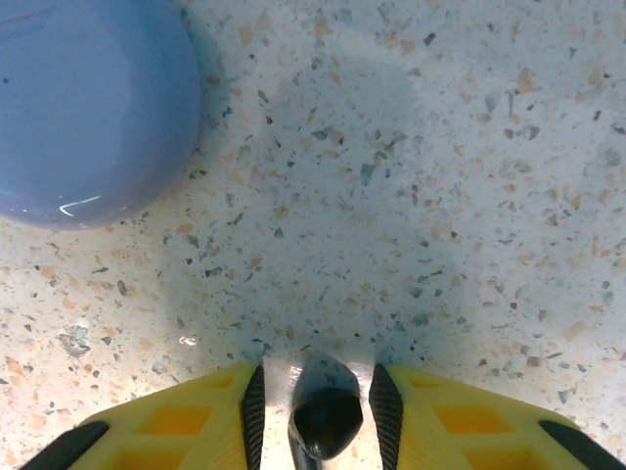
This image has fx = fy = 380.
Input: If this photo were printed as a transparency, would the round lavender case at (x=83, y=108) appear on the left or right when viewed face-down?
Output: right
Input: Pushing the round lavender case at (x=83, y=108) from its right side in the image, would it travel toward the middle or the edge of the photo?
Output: the edge
